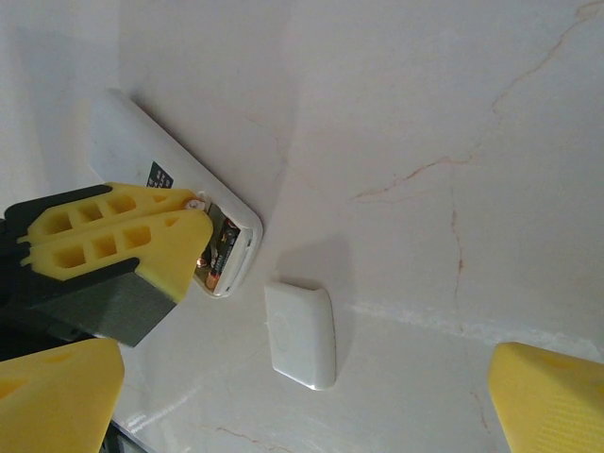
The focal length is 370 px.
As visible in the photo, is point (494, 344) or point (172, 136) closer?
point (494, 344)

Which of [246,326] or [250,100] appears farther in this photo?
[246,326]

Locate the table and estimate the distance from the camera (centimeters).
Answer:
(425,113), 12.1 centimeters

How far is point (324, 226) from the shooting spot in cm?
15.6

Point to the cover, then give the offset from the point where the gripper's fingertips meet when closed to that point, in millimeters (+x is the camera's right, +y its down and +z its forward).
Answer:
(299,332), offset (-2, 14, 74)

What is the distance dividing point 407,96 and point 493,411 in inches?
4.42

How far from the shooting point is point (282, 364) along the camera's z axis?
0.183m

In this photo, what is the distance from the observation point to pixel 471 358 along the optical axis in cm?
12.8

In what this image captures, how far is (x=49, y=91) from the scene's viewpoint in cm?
29.7

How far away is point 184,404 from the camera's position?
264mm

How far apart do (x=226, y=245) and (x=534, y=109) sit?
13.1 cm

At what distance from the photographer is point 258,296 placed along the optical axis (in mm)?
191

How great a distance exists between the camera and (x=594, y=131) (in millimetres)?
96

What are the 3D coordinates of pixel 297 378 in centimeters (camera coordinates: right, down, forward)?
(-0.1, 7.3, 17.8)

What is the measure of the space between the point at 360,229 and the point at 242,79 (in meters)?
0.087

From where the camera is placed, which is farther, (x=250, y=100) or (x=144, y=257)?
(x=250, y=100)

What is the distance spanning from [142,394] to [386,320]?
0.825 ft

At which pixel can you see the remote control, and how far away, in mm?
[157, 156], 190 mm

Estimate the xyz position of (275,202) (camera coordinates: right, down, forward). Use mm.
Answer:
(-11, -11, 170)

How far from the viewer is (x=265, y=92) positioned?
16.1cm
